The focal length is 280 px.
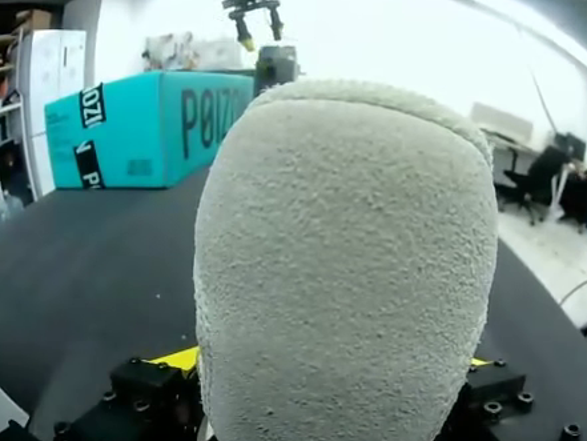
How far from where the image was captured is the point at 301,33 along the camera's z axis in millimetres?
2503

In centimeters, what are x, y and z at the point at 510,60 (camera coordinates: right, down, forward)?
(258.4, -208.6, 227.8)

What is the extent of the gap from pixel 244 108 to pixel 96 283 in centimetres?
52.9

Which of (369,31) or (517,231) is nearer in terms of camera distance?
(517,231)

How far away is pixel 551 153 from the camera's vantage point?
6.246ft

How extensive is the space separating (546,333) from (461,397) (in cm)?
15.6

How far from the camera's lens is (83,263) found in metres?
0.196

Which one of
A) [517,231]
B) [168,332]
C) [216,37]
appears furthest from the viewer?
[216,37]

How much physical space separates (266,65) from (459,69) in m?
2.143

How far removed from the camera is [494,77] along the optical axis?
2.431 meters

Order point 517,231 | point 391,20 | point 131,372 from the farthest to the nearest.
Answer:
point 391,20 > point 517,231 > point 131,372

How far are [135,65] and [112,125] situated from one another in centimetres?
354.5

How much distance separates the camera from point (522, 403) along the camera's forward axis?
46 millimetres

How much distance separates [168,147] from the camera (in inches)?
13.48

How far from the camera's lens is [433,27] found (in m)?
2.299

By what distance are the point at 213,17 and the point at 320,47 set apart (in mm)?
1298

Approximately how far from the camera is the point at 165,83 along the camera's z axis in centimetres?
30.3

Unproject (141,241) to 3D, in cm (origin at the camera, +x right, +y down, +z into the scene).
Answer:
(-14.0, 1.7, 23.1)

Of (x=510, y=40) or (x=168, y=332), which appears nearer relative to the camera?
(x=168, y=332)

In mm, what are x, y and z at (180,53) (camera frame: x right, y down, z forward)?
(-1370, -1974, 2711)

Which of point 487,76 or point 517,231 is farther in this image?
point 487,76

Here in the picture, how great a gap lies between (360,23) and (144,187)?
302.5 centimetres

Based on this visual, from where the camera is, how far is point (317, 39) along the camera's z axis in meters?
2.517
